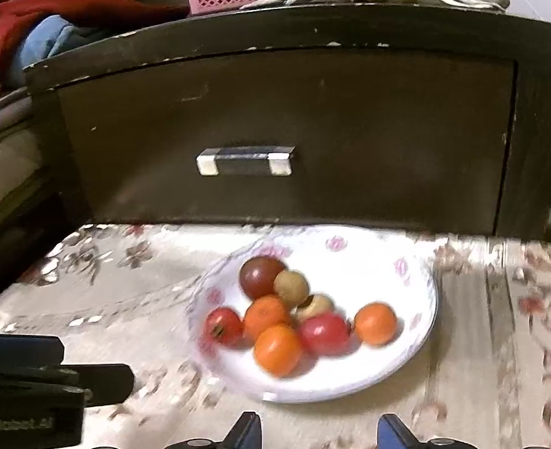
- I'd like to know how much farther the spot at pixel 461,314 is than the spot at pixel 464,413 from where the camera is. Use cm.
= 7.2
- What is the distance between the camera and the spot at pixel 417,244 (cm)?
= 36.8
- Which object has the greater depth, the spot at pixel 383,43 or the spot at pixel 548,13?
= spot at pixel 548,13
- From this vantage point, how far off is the spot at pixel 133,127 (cm)?
= 42.5
